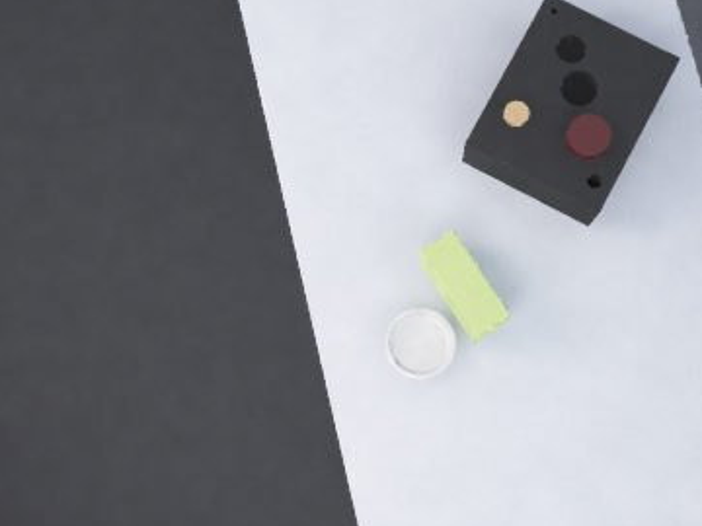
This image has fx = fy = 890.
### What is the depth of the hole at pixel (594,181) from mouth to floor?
about 0.03 m

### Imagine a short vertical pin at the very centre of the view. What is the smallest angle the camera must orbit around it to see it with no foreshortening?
about 77 deg

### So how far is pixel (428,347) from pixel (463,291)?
about 0.09 m

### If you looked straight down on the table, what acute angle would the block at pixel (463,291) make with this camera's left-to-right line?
about 58 deg

